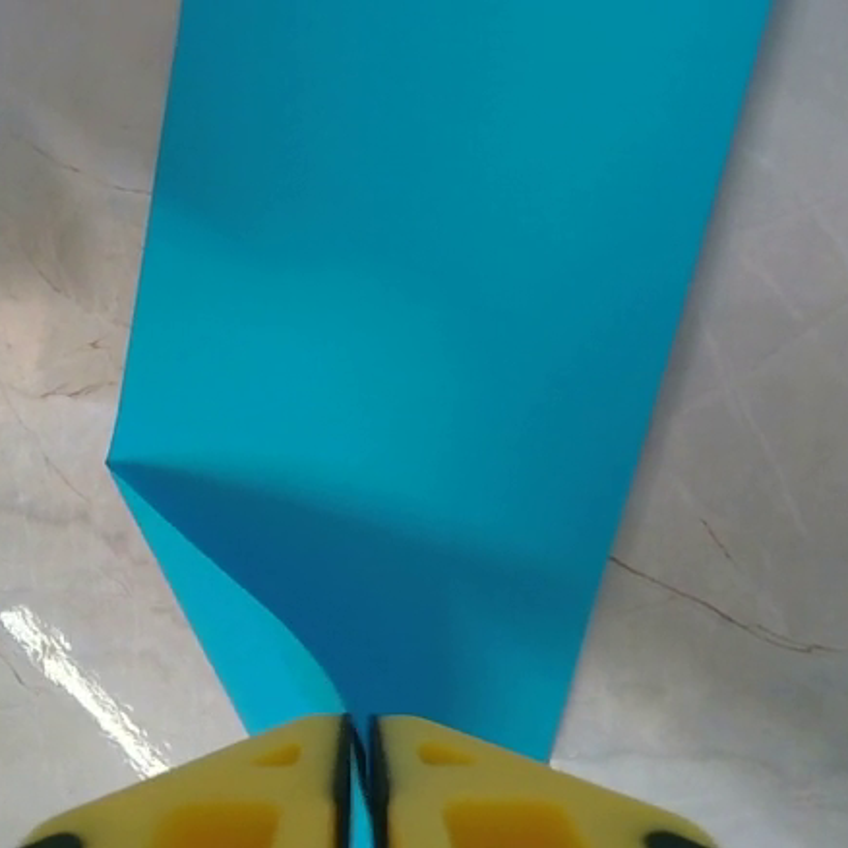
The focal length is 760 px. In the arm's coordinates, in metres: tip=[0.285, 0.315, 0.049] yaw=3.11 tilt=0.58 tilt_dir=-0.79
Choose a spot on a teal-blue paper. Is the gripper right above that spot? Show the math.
Teal-blue paper: pixel (424, 237)
Where the gripper would land: (447, 670)
Gap right in the image ~ -0.004 m
Gap up in the image ~ 0.070 m
Image right, in the arm's axes = (cos(yaw), sin(yaw)) = (cos(3.11), sin(3.11)) = (-1.000, 0.032)
Image up, in the arm's axes = (-sin(yaw), cos(yaw)) = (-0.032, -1.000)
Move = gap right * image right + gap up * image up = -0.004 * (-1.000, 0.032) + 0.070 * (-0.032, -1.000) = (0.002, -0.070) m
Target = tip + move = (0.285, 0.315) + (0.002, -0.070) = (0.287, 0.245) m
Length of the move = sqrt(0.002**2 + (-0.070)**2) = 0.070 m
Lined up (within 0.02 m)? 0.070 >= 0.02, so no
